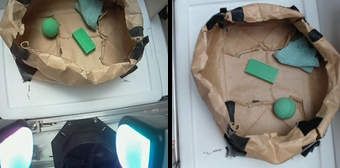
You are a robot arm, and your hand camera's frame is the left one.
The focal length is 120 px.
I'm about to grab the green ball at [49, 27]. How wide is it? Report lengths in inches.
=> My estimate is 1.6 in.
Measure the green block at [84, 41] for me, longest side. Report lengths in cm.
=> Around 6.3 cm long.
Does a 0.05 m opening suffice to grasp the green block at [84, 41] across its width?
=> yes
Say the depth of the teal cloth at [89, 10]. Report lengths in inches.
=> The depth is 10.3 in.
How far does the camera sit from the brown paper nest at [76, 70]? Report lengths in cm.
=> Roughly 16.4 cm from the viewpoint.
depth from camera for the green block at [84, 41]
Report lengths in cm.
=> That's 27.4 cm.
